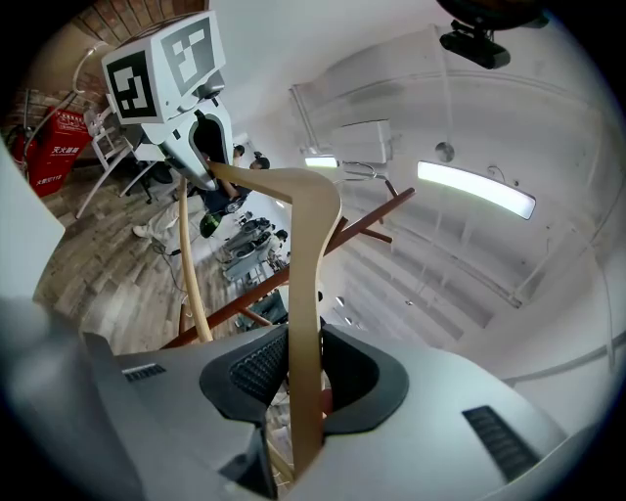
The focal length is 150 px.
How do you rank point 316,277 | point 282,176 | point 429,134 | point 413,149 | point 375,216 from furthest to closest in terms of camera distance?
point 413,149
point 429,134
point 375,216
point 282,176
point 316,277

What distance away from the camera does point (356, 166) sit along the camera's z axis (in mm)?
1876

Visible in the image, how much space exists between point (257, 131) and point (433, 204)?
3935 millimetres

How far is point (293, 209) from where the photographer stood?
0.114 metres

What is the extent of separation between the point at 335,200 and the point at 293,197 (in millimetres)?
34

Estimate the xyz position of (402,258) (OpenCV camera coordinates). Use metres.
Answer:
(2.109, 0.185, 3.183)

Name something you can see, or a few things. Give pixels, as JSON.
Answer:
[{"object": "hanger", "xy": [314, 285]}]

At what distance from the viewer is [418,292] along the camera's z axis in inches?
127.28

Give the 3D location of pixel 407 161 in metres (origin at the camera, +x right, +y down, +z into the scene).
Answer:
(1.271, -1.204, 1.621)

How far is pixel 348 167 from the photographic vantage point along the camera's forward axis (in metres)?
2.014

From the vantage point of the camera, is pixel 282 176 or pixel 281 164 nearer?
pixel 282 176

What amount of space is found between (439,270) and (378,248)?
1.635 m

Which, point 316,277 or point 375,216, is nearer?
point 316,277

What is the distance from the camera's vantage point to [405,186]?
6.513ft

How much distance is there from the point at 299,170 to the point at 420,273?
3747 millimetres

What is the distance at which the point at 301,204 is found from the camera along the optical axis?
4.50 inches

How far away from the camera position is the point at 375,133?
1269mm

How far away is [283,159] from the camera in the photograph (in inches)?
138.33
